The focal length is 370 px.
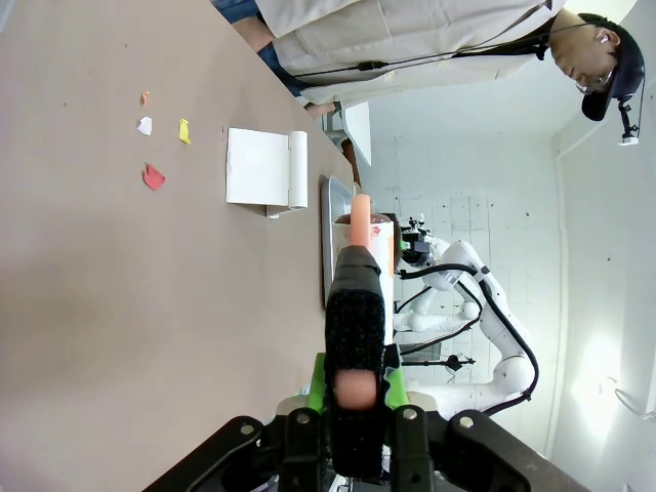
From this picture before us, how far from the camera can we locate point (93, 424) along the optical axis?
0.235 meters

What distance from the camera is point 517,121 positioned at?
329.6 centimetres

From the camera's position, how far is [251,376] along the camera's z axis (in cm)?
51.2

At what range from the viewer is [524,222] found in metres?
3.523

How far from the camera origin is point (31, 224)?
198 millimetres

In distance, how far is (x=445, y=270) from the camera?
1.122m

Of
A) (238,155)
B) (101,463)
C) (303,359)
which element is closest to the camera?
(101,463)

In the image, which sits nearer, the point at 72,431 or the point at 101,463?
the point at 72,431

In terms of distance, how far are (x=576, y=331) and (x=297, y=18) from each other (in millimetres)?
3620

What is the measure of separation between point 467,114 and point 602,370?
2721 millimetres

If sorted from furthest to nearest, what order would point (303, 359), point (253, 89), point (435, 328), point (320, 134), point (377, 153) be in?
1. point (377, 153)
2. point (435, 328)
3. point (320, 134)
4. point (303, 359)
5. point (253, 89)

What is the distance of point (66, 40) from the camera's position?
0.673 feet

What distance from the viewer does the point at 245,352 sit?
50.1 centimetres

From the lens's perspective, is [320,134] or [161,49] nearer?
[161,49]

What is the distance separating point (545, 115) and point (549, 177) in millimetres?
724

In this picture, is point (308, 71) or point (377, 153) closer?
point (308, 71)

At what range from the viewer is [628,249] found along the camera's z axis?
2.149 metres

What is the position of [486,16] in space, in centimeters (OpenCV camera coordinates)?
(31.0, -45.9, 57.9)

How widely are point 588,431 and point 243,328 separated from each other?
342.5 centimetres

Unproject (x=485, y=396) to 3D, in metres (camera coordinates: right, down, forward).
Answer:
(0.458, 0.422, 0.963)

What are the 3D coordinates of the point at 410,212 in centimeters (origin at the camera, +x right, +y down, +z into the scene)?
(87.9, -41.4, 389.3)

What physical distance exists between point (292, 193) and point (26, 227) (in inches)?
13.71

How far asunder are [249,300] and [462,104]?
3.388 m
